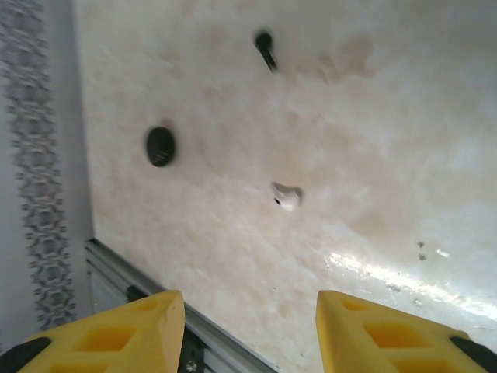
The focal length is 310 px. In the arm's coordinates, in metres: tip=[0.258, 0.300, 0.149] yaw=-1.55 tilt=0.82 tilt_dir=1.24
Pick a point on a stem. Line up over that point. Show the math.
Stem: at (264, 47)
Going straight down, the gripper lands at: (408, 213)
Offset right in the image: about -0.115 m
Offset up in the image: about 0.117 m
Image right, in the arm's axes = (cos(yaw), sin(yaw)) = (cos(-1.55), sin(-1.55)) = (0.021, -1.000)
Image up, in the arm's axes = (-sin(yaw), cos(yaw)) = (1.000, 0.021)
Move = offset right * image right + offset up * image up = -0.115 * (0.021, -1.000) + 0.117 * (1.000, 0.021) = (0.115, 0.117) m
Goal = tip + move = (0.258, 0.300) + (0.115, 0.117) = (0.373, 0.417) m
Distance to move = sqrt(0.115^2 + 0.117^2) = 0.164 m
Lined up to begin with (within 0.02 m)? 0.164 >= 0.02, so no
